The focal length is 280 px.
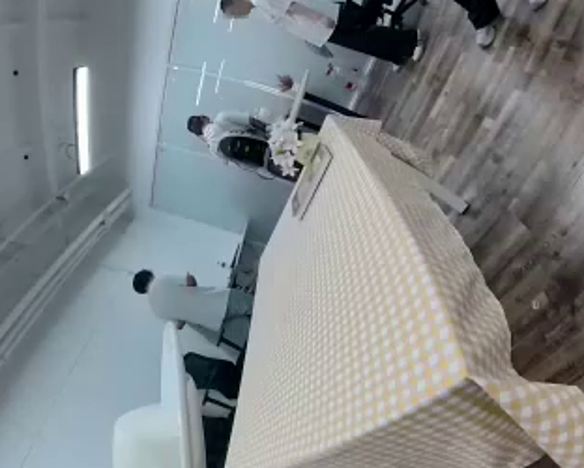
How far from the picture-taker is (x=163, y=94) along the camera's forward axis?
3.33 m

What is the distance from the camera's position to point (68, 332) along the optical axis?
2.21m

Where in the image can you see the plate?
(186, 405)

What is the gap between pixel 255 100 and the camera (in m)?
3.53

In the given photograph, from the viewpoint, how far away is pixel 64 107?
306.3 cm

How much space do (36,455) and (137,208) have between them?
12.050 ft

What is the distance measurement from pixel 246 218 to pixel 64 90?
3.07 meters

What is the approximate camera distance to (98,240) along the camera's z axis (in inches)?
131.73

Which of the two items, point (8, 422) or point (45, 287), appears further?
point (45, 287)

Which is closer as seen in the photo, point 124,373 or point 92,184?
point 124,373

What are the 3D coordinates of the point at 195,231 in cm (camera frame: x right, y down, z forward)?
(-141.7, -8.6, 419.5)

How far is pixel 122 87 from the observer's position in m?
3.18

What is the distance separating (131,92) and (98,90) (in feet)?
1.51

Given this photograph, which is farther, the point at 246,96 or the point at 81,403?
the point at 246,96

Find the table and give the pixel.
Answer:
(382,313)

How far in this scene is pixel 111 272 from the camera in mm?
3054

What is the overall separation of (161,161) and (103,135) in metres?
0.89

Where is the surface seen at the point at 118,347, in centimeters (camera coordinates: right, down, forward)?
(-175.1, 110.7, 237.5)

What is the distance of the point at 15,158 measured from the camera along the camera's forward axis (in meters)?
2.61
